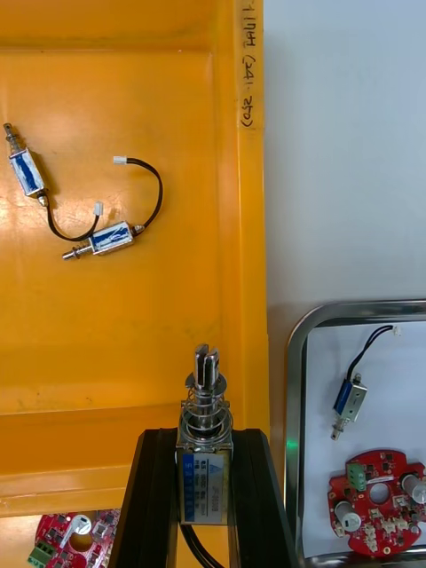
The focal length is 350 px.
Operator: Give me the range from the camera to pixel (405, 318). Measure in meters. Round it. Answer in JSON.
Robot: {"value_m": 0.29}
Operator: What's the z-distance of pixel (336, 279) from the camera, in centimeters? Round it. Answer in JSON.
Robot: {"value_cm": 28}
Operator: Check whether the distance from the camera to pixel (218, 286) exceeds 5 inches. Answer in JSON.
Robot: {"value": true}
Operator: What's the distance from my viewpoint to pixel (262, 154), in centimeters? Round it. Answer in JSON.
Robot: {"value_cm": 20}
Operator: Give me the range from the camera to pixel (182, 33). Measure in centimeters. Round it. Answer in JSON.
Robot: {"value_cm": 24}
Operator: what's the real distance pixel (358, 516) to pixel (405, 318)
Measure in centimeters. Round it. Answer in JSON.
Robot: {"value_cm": 18}
